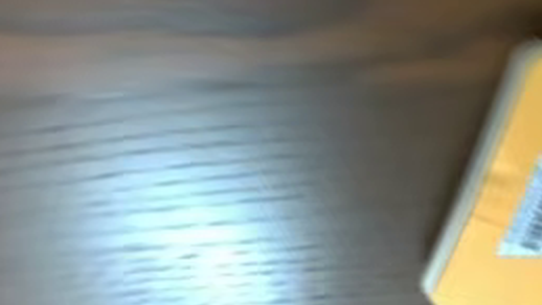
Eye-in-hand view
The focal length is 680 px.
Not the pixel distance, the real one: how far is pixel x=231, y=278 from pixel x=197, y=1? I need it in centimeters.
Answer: 8.2 centimeters
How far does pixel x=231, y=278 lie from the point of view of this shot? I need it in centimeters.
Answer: 21.0 centimeters
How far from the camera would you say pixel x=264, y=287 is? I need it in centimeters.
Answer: 21.1 centimeters
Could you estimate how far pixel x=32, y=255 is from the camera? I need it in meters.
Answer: 0.212 meters
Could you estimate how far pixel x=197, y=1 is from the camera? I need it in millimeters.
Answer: 179 millimeters
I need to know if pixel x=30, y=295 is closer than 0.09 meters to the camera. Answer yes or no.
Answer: No
